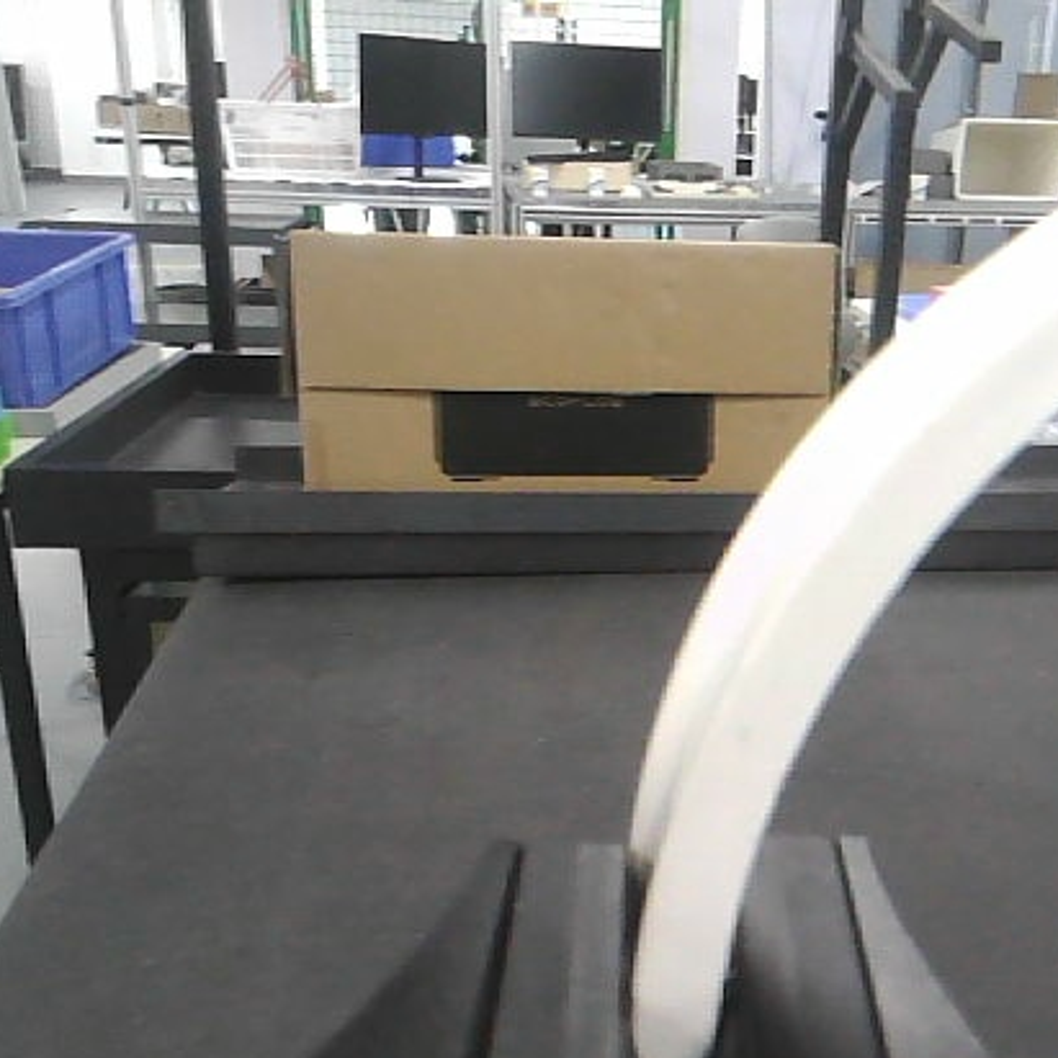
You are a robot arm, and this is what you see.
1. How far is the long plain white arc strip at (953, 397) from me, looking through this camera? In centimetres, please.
8.5 centimetres
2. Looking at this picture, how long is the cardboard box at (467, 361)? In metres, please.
0.437 metres
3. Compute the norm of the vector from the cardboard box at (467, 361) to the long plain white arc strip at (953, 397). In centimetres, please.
97.5 centimetres
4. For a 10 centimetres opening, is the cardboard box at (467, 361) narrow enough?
no
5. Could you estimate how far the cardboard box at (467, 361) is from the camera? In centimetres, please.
103.2 centimetres
